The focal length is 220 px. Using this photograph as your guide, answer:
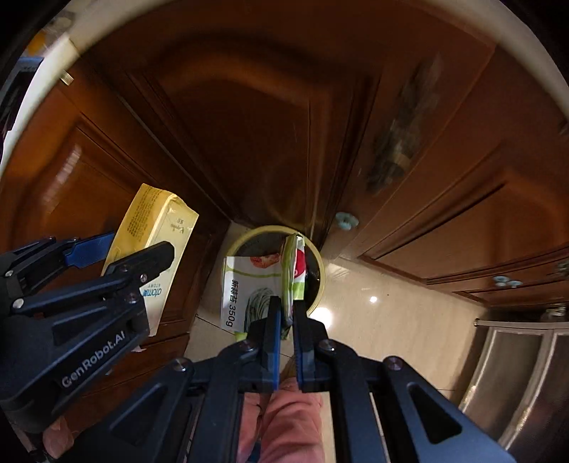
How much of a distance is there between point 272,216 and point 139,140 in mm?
314

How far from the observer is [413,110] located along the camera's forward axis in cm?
9.8

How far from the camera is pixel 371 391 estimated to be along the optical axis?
64 millimetres

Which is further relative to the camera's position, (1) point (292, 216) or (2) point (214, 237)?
(2) point (214, 237)

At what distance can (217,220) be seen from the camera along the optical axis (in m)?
0.591

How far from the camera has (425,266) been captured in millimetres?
419

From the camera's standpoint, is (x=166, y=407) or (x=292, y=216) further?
(x=292, y=216)

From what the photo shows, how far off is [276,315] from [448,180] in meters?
0.180

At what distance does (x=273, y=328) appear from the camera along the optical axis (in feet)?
0.306

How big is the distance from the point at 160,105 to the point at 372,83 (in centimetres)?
20.8

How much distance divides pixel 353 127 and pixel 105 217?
319mm

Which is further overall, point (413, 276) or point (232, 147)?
point (413, 276)

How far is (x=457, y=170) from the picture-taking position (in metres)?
0.129

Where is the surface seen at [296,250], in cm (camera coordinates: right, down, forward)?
(0.7, 0.4, 13.2)

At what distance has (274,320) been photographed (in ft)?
0.328

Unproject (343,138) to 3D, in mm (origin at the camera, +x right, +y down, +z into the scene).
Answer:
(48, -85, 158)

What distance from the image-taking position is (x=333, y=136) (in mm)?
160

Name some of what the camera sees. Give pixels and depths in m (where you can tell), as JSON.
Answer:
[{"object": "carton", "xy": [172, 242]}, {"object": "glossy beige floor", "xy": [391, 310], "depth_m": 0.609}, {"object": "pink-clad leg", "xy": [284, 420]}]
